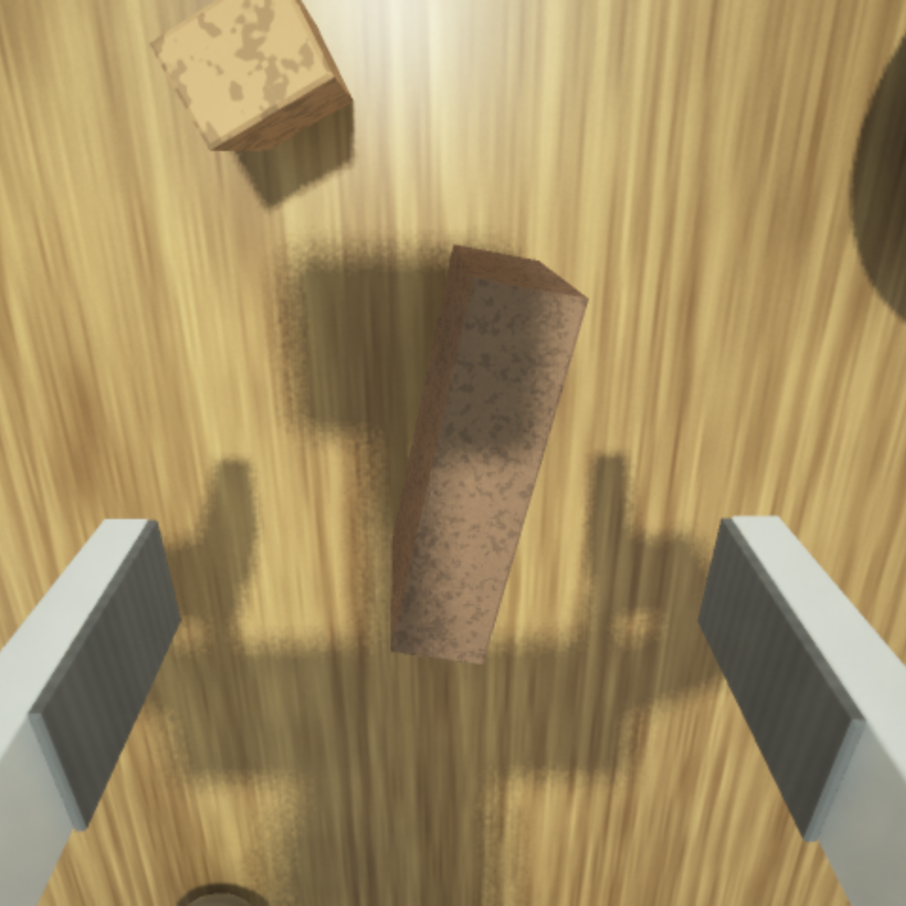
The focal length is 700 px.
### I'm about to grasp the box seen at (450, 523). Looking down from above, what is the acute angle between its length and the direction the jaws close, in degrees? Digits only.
78

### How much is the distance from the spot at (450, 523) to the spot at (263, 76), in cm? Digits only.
8.8

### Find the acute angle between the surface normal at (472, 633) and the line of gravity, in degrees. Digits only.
0

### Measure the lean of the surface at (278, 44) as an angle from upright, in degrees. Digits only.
90

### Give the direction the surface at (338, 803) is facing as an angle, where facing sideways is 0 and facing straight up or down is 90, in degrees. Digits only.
90

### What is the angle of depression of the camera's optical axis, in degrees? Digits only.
66

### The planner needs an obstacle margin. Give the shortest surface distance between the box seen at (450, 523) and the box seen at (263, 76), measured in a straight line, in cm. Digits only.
3.9

